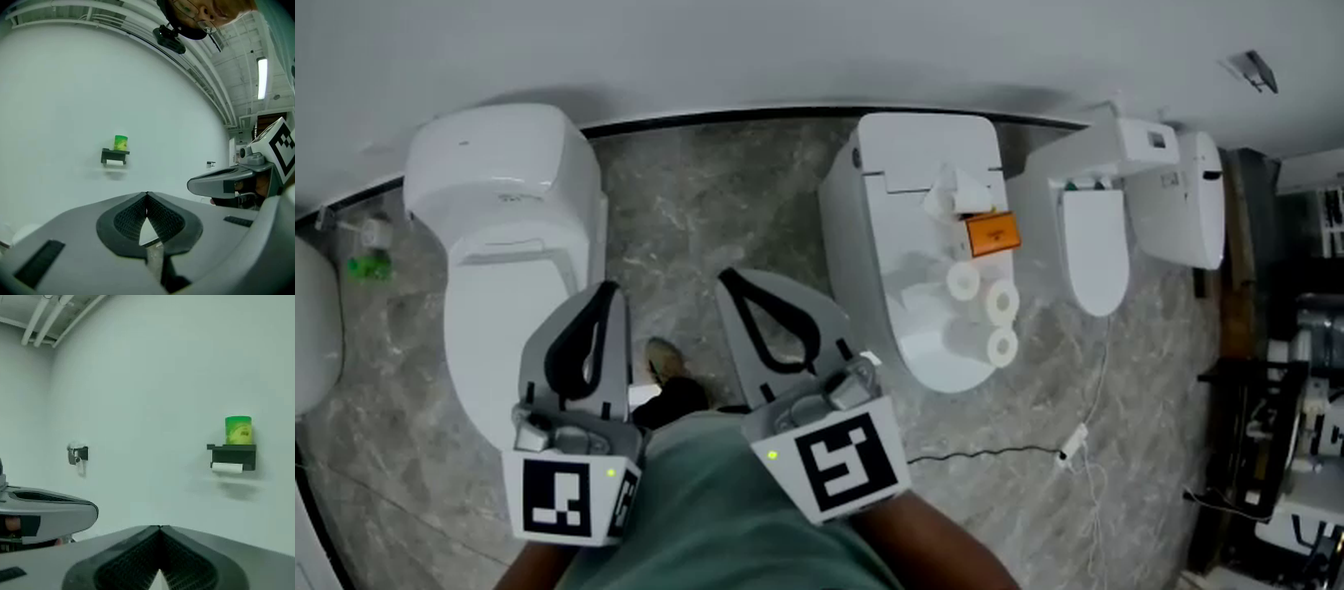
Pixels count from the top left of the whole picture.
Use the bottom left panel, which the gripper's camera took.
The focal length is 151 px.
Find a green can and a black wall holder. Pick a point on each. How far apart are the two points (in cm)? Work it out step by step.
Green can: pixel (240, 429), depth ≈ 46.5 cm
Black wall holder: pixel (232, 459), depth ≈ 51.1 cm
Offset in the image plane ≈ 9.9 cm
Depth offset = 51.1 - 46.5 = 4.6 cm
Total distance = sqrt(offset in the image plane^2 + depth offset^2) = sqrt(9.9^2 + 4.6^2) = 10.9 cm
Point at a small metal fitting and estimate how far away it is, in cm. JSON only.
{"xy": [77, 453], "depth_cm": 114.6}
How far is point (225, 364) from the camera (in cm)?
56.2
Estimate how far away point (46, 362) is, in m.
1.759
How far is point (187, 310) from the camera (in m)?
0.649
